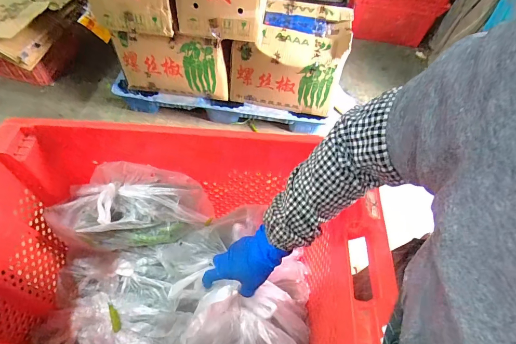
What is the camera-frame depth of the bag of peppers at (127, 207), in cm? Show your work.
Edges: (43, 216), (205, 193)
Physical size parallel to the image plane ≈ 31.1 cm
Size in the image = sqrt((205 - 43)^2 + (216 - 193)^2) = 164 px
Focal length ≈ 310 px
Depth = focal length * physical size / size in the image = 310 * 31.1 / 164 = 58.8 cm
